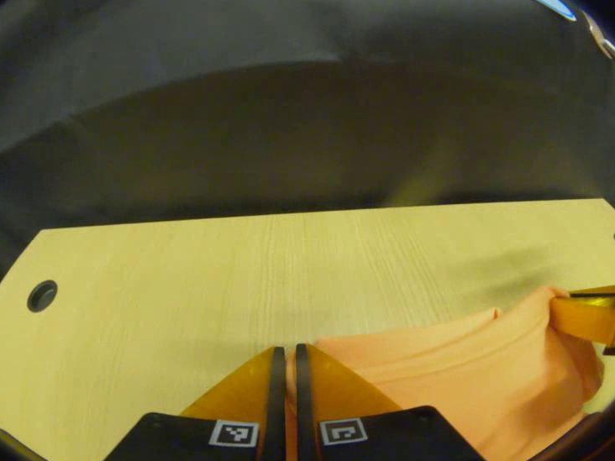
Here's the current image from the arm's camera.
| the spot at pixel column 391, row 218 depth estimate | 303 mm |
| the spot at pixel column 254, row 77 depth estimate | 213 mm |
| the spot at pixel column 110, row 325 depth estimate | 184 mm |
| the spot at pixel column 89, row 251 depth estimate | 263 mm |
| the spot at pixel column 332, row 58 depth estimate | 203 mm |
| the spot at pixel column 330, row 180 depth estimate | 294 mm |
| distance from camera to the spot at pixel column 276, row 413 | 73 mm |
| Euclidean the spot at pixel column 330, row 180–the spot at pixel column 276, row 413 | 262 mm |
